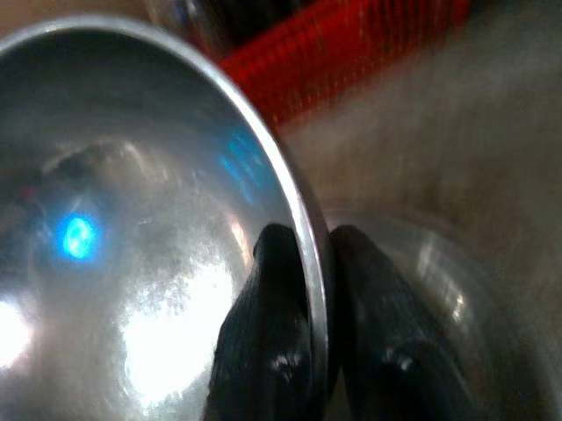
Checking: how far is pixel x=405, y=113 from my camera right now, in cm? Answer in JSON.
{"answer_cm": 28.4}
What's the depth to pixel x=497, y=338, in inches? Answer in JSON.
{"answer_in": 5.8}
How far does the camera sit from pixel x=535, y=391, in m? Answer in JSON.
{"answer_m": 0.132}
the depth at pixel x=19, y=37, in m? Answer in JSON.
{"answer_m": 0.097}
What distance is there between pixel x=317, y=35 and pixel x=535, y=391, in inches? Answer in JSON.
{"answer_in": 10.1}
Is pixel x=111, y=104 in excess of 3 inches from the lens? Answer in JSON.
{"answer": true}
